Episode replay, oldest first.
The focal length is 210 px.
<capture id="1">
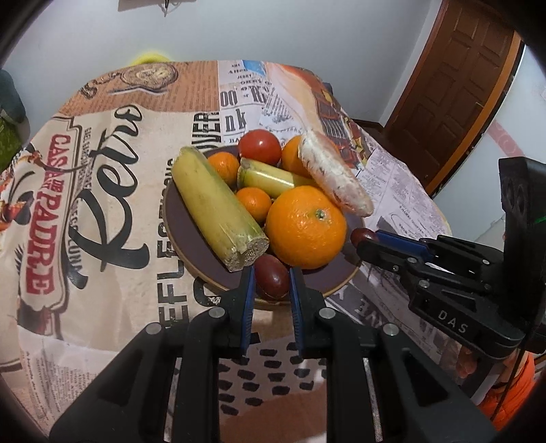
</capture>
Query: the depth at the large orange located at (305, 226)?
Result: 5.5 inches
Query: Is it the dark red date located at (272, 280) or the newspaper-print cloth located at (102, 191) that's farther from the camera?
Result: the newspaper-print cloth
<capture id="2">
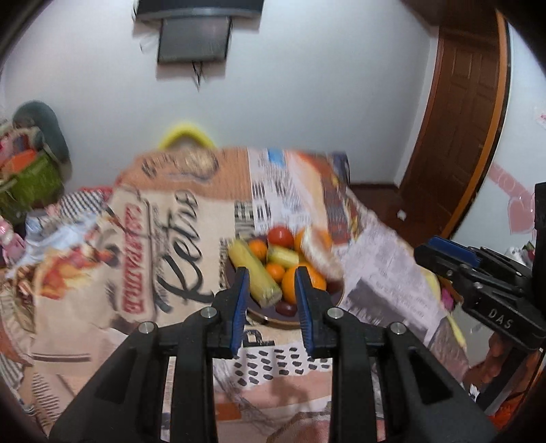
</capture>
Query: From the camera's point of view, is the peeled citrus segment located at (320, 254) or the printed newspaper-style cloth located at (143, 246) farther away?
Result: the printed newspaper-style cloth
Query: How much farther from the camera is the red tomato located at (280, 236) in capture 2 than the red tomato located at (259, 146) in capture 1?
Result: 5.9 inches
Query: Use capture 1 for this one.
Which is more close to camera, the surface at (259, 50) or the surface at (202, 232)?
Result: the surface at (202, 232)
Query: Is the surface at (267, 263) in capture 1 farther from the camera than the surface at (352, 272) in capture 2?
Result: nope
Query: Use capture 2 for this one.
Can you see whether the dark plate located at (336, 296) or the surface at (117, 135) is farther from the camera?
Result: the surface at (117, 135)
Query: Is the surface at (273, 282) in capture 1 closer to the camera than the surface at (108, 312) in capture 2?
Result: yep
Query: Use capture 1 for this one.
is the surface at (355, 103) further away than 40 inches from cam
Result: yep
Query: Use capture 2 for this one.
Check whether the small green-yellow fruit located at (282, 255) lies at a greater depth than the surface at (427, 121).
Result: nope
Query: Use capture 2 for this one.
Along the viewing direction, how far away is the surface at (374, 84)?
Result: 50.7 inches
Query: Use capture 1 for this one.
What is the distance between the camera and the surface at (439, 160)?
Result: 54.7 inches
